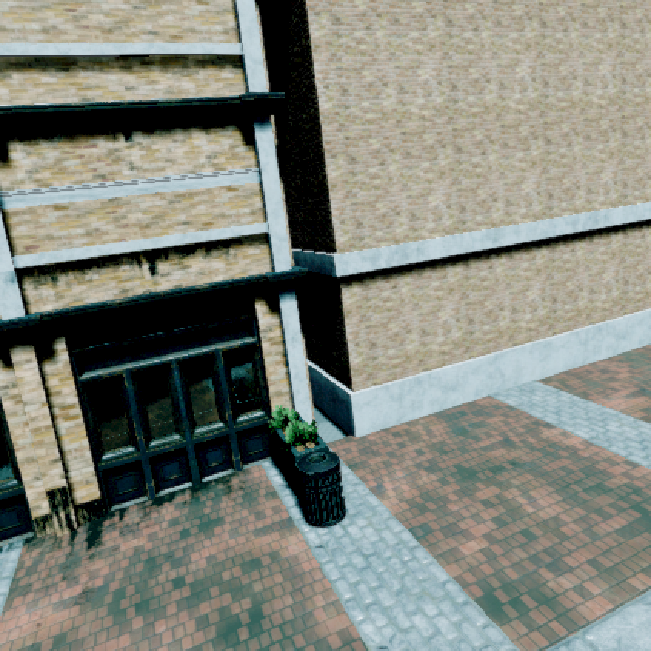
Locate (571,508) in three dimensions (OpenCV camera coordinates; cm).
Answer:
(336, 247, 685)

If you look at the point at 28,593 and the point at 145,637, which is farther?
the point at 28,593

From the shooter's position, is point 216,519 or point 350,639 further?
point 216,519

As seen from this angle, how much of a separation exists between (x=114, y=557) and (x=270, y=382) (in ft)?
11.2

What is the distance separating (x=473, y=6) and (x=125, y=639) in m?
11.2

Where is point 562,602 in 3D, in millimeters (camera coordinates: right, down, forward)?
(2530, 2933, 5427)

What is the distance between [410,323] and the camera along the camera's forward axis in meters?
9.70

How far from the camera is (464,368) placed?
10.3m

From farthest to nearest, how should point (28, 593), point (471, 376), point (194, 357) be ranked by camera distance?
point (471, 376), point (194, 357), point (28, 593)

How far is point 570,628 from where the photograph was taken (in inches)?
202

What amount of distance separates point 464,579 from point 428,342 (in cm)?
483

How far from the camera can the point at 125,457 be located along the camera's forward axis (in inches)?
324

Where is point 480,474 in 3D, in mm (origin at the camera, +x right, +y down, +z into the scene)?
(2444, 2317, 7874)

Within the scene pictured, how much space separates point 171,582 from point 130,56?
7.27m

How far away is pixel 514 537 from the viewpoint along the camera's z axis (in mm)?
6449

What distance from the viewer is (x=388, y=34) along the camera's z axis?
8.44 meters

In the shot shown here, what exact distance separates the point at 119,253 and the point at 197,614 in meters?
4.94

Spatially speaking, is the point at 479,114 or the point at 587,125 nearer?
the point at 479,114

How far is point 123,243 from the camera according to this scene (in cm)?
738

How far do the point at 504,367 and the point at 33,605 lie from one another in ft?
29.6

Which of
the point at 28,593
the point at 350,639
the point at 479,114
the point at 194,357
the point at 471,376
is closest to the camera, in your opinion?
the point at 350,639

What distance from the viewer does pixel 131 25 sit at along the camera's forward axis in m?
6.93

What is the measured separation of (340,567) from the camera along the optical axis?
20.8 feet
